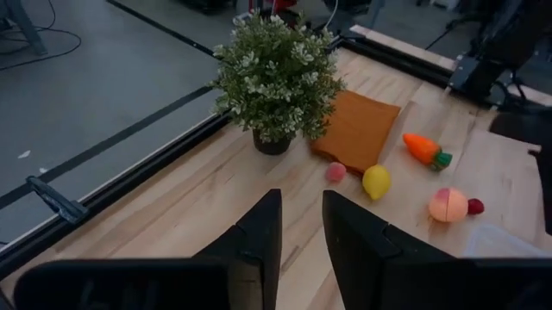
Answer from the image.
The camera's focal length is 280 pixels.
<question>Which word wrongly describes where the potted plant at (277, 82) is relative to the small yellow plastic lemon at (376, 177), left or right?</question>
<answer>right</answer>
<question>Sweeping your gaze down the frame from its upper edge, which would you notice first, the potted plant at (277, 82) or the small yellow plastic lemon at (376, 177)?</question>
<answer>the potted plant</answer>
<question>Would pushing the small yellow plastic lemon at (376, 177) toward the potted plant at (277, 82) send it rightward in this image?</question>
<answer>no</answer>
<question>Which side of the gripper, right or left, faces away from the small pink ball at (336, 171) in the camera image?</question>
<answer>left</answer>
